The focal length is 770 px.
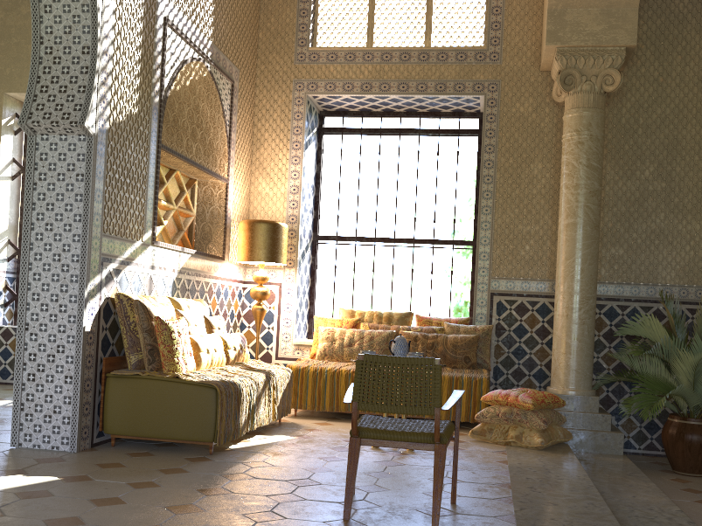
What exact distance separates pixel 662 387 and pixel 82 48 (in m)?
7.59

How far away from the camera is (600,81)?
35.6 feet

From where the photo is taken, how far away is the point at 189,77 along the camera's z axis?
10.0 meters

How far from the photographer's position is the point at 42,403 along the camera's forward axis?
757 cm

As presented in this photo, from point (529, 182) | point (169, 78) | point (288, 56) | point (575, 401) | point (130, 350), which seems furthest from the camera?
point (288, 56)

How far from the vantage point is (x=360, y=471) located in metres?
7.27

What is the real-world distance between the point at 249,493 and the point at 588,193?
22.3 ft

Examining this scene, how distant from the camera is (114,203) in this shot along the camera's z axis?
8167 millimetres

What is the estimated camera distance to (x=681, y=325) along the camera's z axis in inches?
406

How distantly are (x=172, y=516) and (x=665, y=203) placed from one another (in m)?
8.89

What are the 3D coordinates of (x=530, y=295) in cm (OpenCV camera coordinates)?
(272, 50, 1170)

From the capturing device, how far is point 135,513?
17.8 feet

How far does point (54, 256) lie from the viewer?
7.66 m

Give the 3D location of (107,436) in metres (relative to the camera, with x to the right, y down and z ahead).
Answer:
(-2.57, 1.83, 8.12)

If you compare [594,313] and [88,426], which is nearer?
[88,426]

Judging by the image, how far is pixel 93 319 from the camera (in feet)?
25.6

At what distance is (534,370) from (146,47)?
703 cm

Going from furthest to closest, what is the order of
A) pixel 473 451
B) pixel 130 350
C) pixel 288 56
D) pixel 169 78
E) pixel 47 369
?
pixel 288 56 > pixel 169 78 > pixel 473 451 > pixel 130 350 > pixel 47 369

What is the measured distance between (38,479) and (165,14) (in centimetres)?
556

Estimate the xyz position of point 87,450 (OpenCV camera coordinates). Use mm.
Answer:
(-2619, 1868, 7657)

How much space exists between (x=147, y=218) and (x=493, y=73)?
600 centimetres

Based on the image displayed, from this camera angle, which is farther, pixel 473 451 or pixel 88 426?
pixel 473 451

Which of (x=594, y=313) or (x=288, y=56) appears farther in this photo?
(x=288, y=56)
